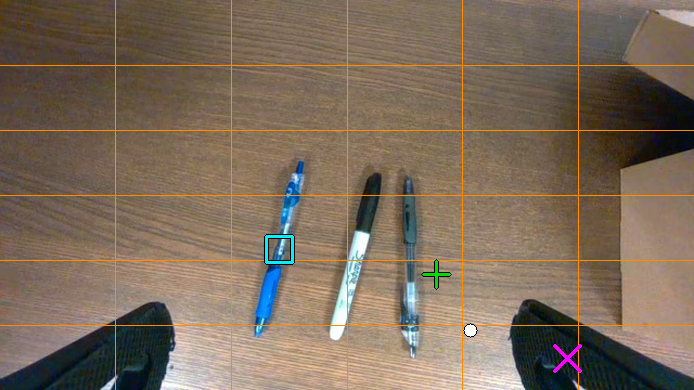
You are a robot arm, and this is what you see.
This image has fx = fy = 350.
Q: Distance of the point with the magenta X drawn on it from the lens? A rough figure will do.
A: Around 3 inches.
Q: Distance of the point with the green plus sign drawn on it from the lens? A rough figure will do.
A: Looks like 11 inches.
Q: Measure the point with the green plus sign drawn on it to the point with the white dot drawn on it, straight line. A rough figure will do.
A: 2 inches or so.
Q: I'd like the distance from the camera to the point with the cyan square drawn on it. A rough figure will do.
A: The camera is 11 inches from the point with the cyan square drawn on it.
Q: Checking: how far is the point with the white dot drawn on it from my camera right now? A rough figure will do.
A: It's about 11 inches away.
